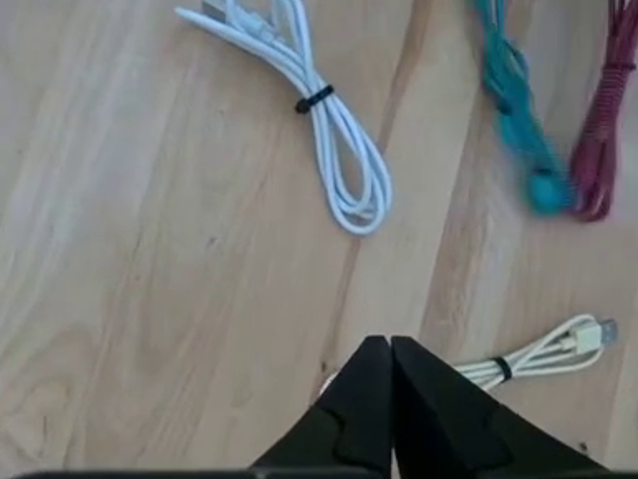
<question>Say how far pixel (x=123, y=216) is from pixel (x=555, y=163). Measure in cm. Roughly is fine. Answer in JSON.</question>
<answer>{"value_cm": 22}</answer>
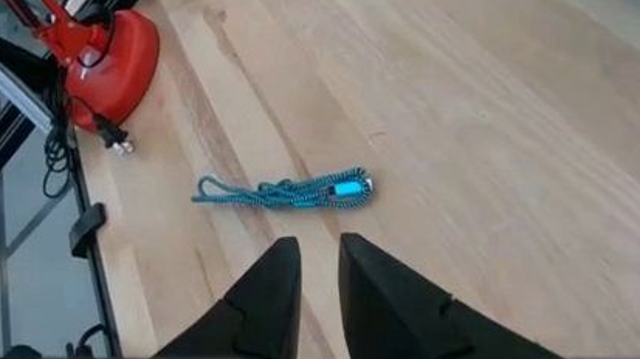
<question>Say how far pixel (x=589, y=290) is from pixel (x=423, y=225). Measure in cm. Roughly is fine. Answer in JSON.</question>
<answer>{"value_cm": 9}</answer>
